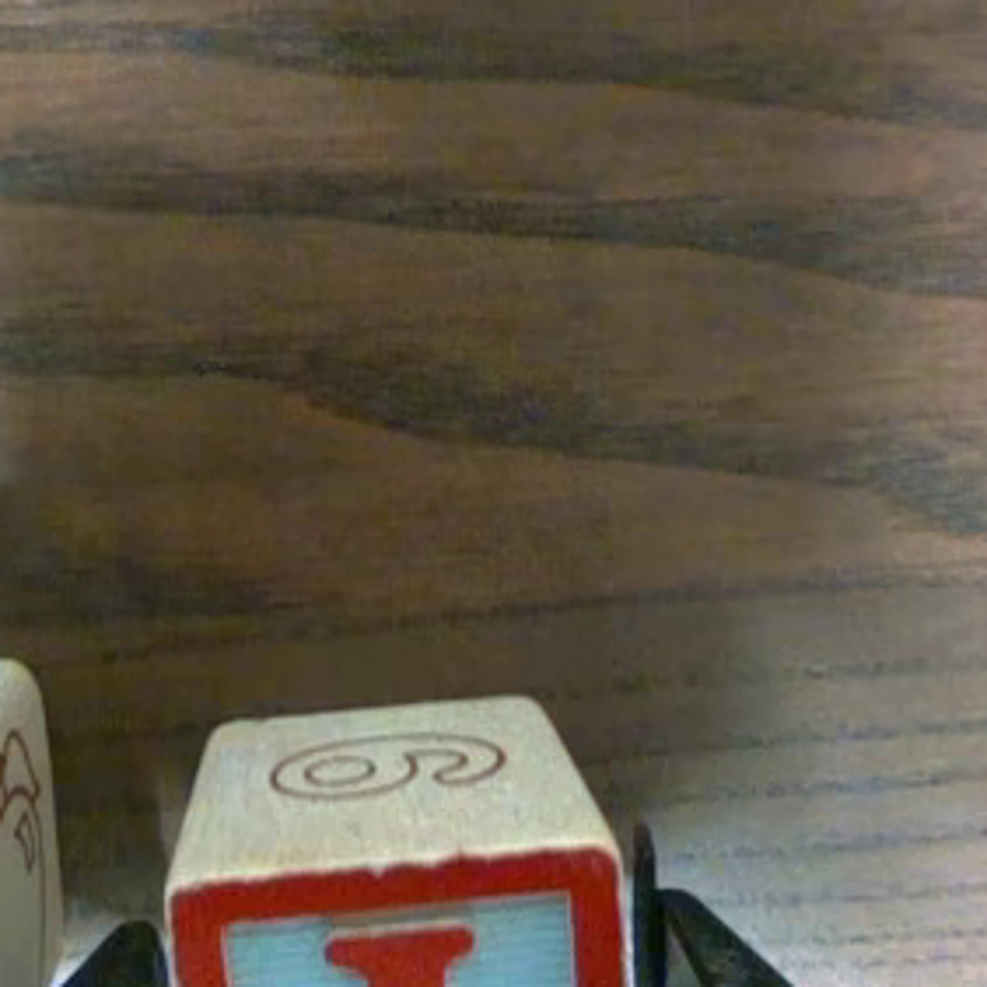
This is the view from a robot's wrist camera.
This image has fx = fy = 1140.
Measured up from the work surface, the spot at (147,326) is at 0.0 cm.
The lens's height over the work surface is 9.7 cm.
